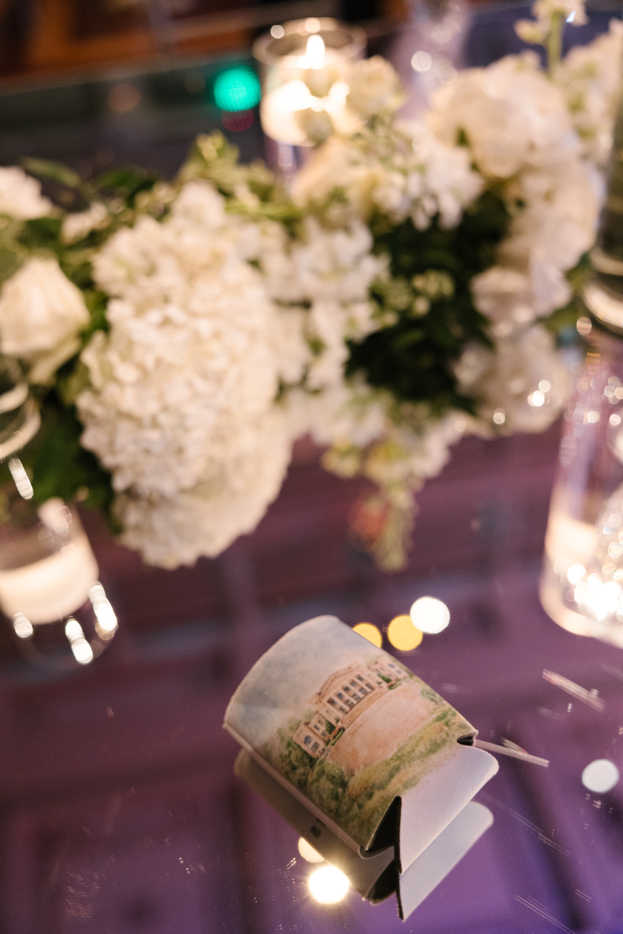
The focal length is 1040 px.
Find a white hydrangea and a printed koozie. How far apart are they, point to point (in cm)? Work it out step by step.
White hydrangea: at (187, 381), depth ≈ 45.1 cm
Printed koozie: at (358, 742), depth ≈ 35.8 cm
Difference across the image ≈ 14.9 cm
Depth difference = 45.1 − 35.8 = 9.3 cm
Total distance = √(difference across the image² + depth difference²) = √(14.9² + 9.3²) = 17.6 cm
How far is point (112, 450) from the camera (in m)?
0.461
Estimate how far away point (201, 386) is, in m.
0.452
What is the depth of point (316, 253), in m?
0.502
